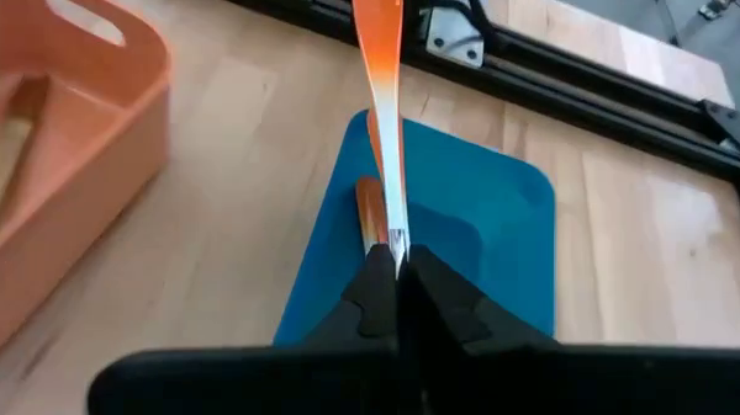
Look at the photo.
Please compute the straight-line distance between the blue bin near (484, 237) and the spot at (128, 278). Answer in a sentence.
That's roughly 22.5 cm.
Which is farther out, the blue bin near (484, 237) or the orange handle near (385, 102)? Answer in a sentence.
The blue bin is the more distant one.
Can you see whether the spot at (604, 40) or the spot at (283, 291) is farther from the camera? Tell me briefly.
The spot at (604, 40).
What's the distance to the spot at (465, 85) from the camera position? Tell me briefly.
35.8 cm, roughly.
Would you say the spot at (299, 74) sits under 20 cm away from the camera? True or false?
false
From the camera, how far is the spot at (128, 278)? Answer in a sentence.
It's about 21.7 cm away.
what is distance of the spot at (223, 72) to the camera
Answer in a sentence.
I'd estimate 30.1 cm.
